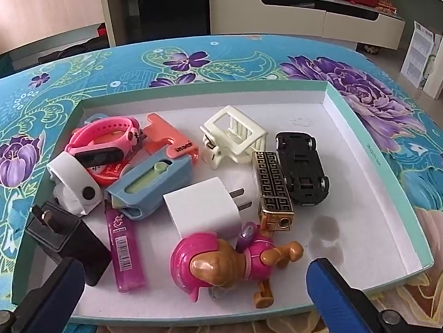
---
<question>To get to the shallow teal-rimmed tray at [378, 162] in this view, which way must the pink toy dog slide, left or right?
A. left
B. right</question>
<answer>B</answer>
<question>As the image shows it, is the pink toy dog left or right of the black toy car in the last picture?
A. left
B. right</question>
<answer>A</answer>
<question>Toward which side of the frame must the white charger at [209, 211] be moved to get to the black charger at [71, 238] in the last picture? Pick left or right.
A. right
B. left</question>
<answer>B</answer>
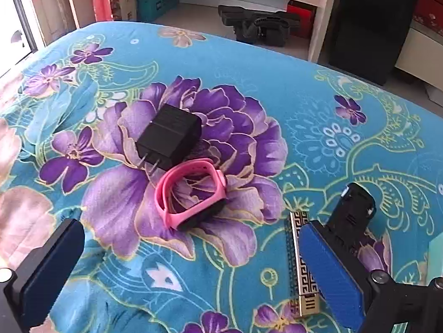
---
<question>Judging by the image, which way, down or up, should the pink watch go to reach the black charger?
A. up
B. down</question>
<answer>A</answer>
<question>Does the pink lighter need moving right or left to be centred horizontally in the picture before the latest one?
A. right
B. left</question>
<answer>A</answer>
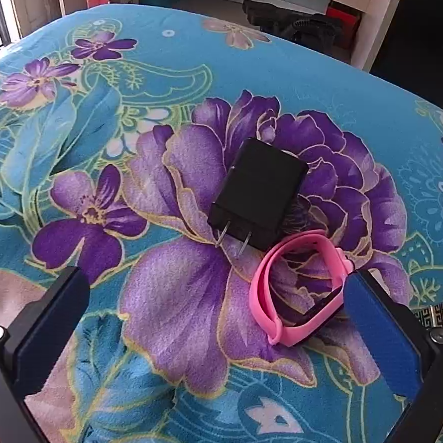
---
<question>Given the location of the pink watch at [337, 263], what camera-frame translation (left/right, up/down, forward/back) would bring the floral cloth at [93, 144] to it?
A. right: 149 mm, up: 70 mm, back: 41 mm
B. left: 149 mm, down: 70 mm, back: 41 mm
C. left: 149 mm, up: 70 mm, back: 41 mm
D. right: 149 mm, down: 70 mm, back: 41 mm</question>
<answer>D</answer>
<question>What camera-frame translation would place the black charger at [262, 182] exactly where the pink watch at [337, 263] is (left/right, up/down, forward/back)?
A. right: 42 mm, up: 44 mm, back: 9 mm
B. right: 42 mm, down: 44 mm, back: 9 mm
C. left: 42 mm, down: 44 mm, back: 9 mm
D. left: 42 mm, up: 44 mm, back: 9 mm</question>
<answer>B</answer>
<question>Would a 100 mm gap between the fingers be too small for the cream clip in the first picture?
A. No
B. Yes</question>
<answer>A</answer>
